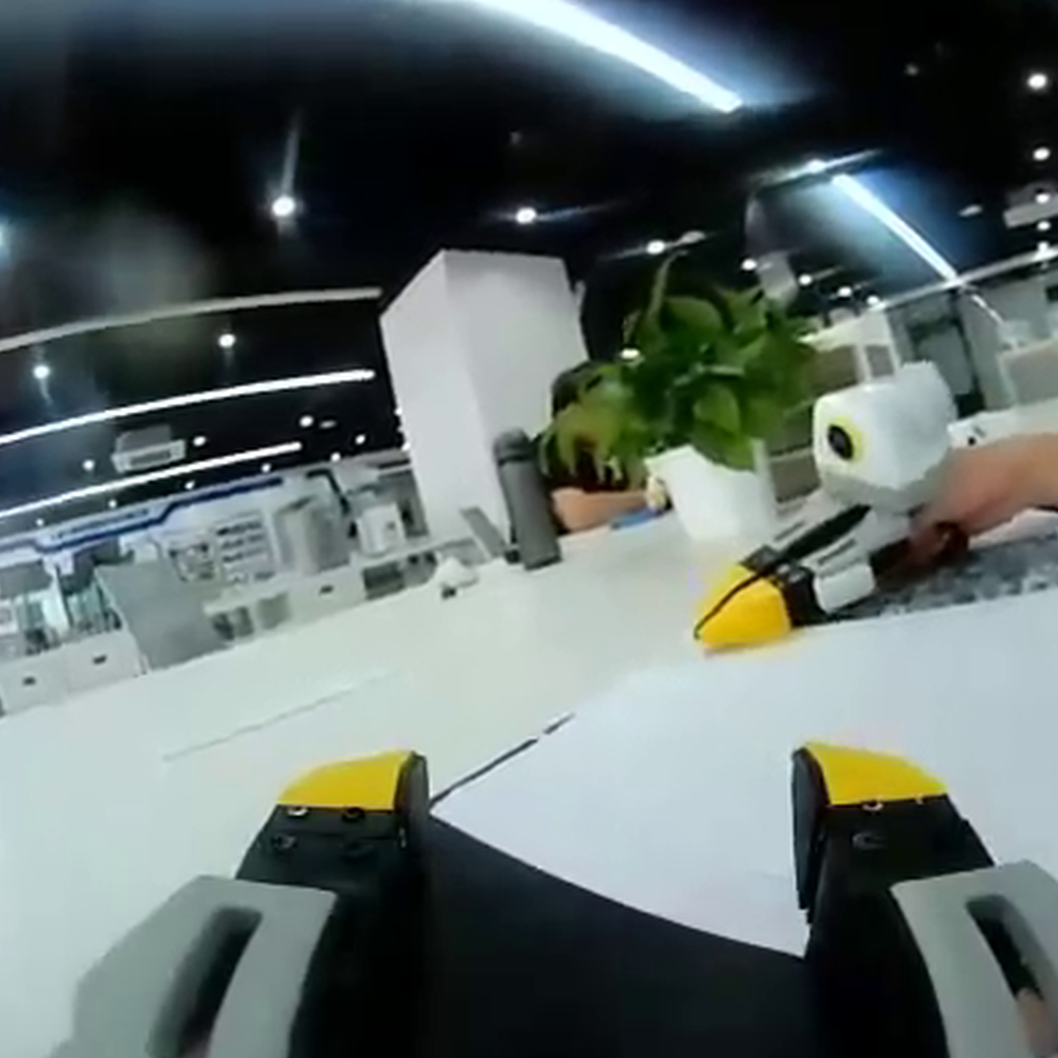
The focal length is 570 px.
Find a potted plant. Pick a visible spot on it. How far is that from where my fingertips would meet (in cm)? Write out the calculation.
Where the fingertips would meet: at (590, 712), depth ≈ 12.4 cm
Potted plant: at (708, 373), depth ≈ 63.9 cm
Forward = object depth - fingertip depth = 63.9 - 12.4 = 51.5 cm
Right of the fingertips ≈ 12.5 cm
Down from the fingertips ≈ -18.5 cm
Total distance = sqrt(forward^2 + right^2 + down^2) = sqrt(51.5^2 + 12.5^2 + (-18.5)^2) = 56.1 cm
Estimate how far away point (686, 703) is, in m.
0.27
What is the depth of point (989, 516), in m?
0.31
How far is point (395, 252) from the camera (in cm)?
373.6
